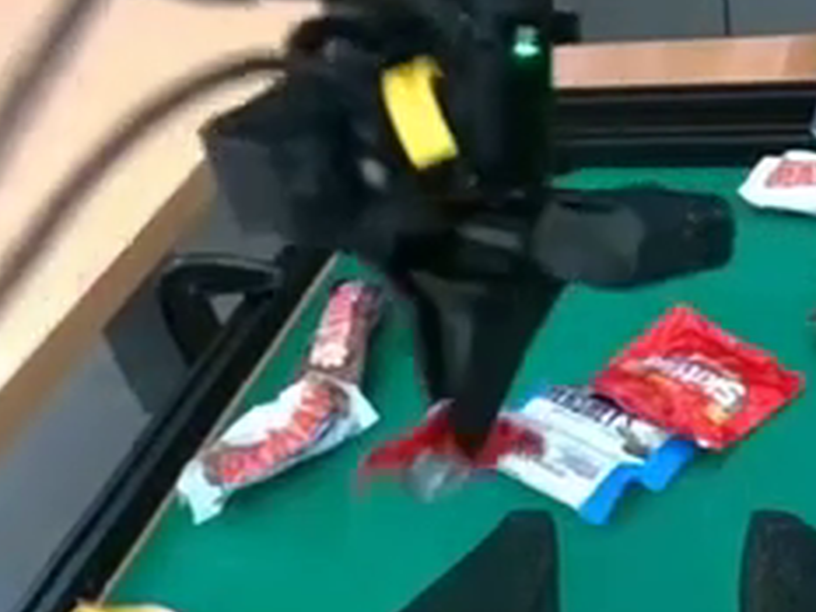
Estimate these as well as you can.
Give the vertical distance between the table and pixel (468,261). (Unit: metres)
0.16
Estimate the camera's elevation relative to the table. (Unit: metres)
0.35
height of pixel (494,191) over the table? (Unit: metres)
0.18
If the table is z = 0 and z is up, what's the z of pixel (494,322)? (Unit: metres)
0.13
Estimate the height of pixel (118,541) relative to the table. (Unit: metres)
0.00
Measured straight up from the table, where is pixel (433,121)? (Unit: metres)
0.21
